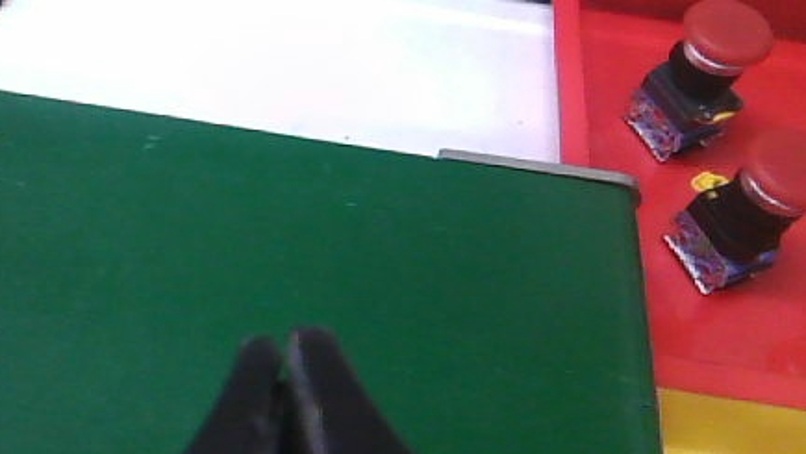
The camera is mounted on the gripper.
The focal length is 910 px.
If the red cap @ (725, 30) slid sideways at a constant speed, which way, left or right, would get it out of the photo sooner?
[A] right
[B] left
[A]

If the arm jogs its gripper a bit to the right in the camera image, does that move it away from or toward the red cap @ (725, 30)?
[A] away from
[B] toward
[B]

